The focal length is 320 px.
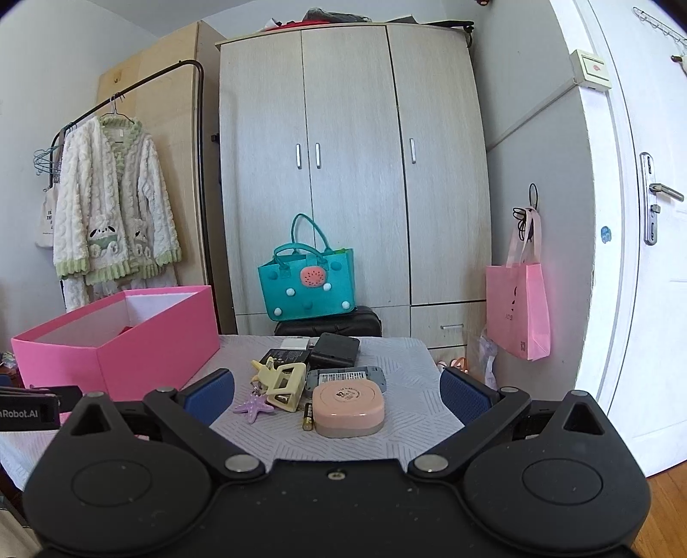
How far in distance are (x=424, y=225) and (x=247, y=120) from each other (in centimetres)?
80.6

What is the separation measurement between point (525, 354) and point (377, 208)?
0.727m

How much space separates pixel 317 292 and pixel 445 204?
594mm

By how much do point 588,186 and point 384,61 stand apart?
924mm

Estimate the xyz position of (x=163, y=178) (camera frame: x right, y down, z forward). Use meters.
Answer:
(-0.733, -0.518, 1.149)

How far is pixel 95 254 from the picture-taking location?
877mm

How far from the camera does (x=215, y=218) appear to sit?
140.3 centimetres

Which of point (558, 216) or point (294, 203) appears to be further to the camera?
point (294, 203)

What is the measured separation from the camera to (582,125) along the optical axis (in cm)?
47.2

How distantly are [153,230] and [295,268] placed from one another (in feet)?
2.137

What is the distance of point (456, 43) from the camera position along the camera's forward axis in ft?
3.115

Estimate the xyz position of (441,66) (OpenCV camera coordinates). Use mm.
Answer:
(426, -944, 988)

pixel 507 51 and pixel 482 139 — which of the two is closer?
pixel 507 51

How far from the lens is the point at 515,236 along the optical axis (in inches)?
34.24

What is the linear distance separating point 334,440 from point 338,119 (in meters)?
1.131

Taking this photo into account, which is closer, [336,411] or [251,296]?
[336,411]

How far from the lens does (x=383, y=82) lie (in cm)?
102.3

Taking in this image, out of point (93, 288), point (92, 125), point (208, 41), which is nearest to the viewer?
point (92, 125)

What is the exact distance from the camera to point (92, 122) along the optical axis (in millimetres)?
779

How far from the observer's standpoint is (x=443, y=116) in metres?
1.047

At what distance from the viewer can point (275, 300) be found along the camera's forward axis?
1.054 meters

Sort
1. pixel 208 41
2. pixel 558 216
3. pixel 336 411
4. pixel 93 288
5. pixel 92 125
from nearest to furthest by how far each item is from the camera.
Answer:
pixel 336 411 < pixel 558 216 < pixel 92 125 < pixel 93 288 < pixel 208 41

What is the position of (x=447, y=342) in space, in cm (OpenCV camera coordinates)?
(46.3, 17.5, 127.0)
